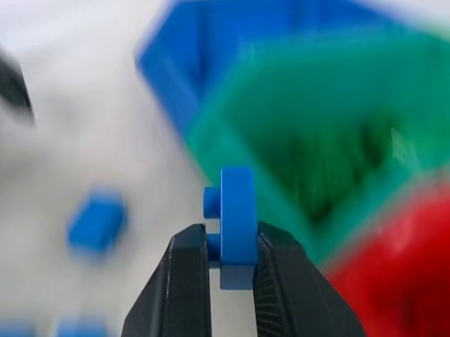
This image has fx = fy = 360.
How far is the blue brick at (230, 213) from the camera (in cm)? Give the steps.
True size ≈ 3.2 cm
Edge pixels: (229, 167), (232, 289)
Apparent size = sqrt((232 - 229)^2 + (289 - 167)^2) = 122 px
Distance = focal length * true size / apparent size = 360 * 3.2 / 122 = 9.4 cm
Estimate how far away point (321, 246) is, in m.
0.137
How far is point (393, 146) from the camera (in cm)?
23.4
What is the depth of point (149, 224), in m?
0.217
